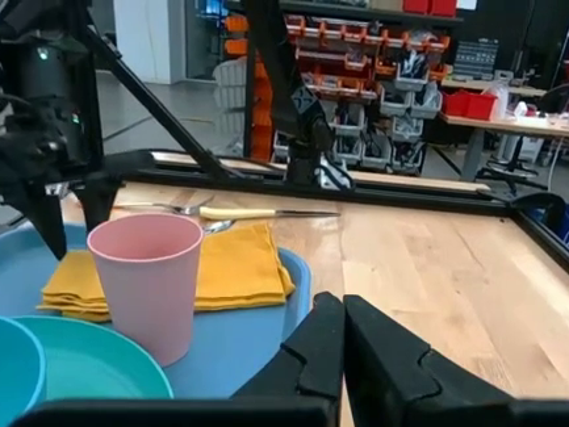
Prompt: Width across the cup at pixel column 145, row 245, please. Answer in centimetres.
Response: around 6.8 cm

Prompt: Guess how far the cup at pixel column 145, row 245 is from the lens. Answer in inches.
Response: around 14.3 in

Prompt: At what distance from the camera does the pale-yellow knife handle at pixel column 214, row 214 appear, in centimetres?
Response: around 62.7 cm

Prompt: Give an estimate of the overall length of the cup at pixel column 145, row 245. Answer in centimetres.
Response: around 10.3 cm

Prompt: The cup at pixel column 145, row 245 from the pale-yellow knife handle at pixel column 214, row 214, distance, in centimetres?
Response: around 26.6 cm

